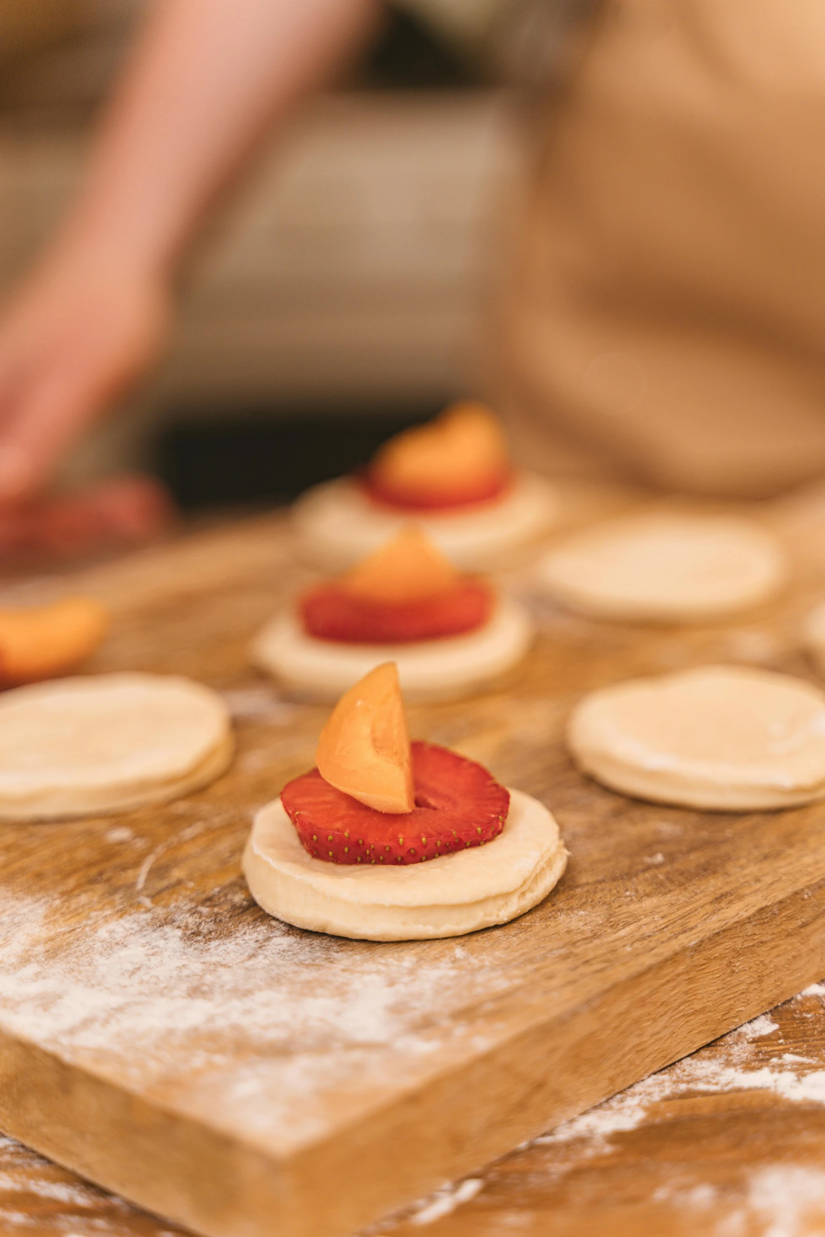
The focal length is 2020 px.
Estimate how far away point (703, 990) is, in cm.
39.0
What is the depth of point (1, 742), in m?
0.471
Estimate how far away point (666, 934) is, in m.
0.391
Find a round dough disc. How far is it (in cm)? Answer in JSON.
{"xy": [407, 887], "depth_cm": 39.4}
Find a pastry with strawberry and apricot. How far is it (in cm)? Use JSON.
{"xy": [397, 834], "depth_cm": 40.2}
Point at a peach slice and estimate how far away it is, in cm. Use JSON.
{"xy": [370, 744], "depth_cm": 40.4}
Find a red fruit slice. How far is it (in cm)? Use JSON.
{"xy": [405, 836], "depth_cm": 40.2}
